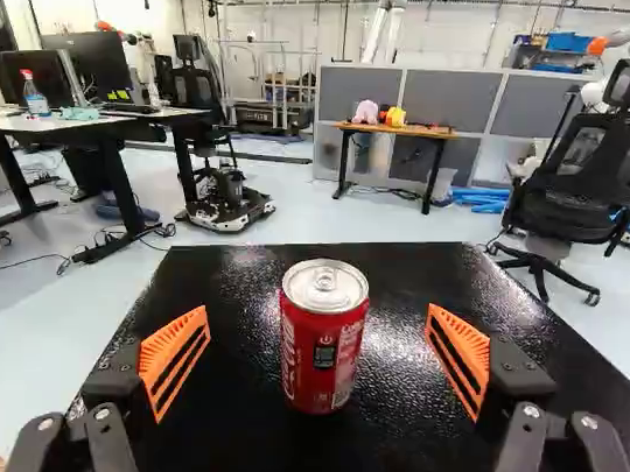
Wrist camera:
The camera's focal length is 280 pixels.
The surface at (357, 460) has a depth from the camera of 17 cm.
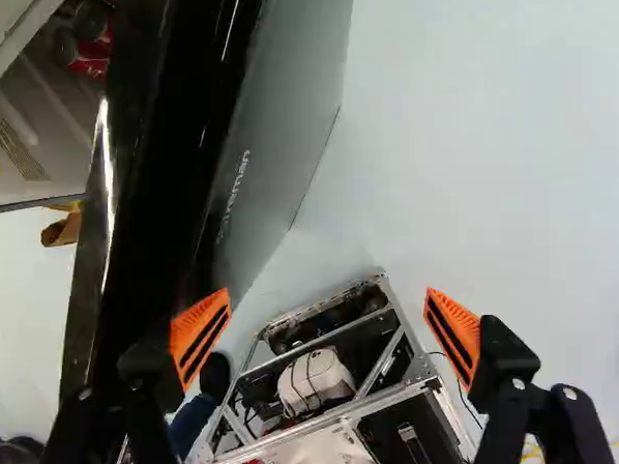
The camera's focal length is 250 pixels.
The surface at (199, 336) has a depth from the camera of 14 cm.
